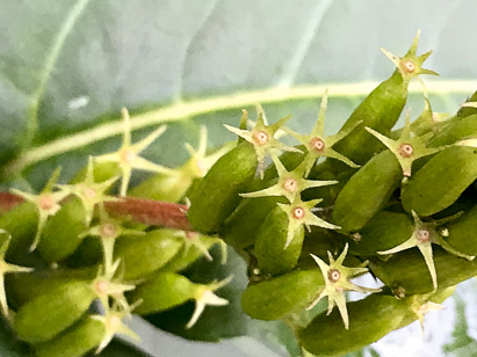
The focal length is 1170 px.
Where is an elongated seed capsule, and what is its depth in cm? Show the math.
Pixel: (366, 322)
Edges: (301, 344), (453, 291)
Size in the image = √((453 − 301)² + (344 − 291)²) = 161 px
Real size ≈ 1.5 cm
Distance = focal length × real size / size in the image = 1170 × 1.5 / 161 = 10.9 cm
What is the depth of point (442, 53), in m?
0.15
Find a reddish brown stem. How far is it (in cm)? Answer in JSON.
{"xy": [113, 209], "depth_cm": 11.2}
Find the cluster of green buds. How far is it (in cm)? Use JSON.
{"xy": [317, 206], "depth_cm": 10.8}
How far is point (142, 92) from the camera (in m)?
0.13
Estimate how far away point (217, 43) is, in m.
0.13
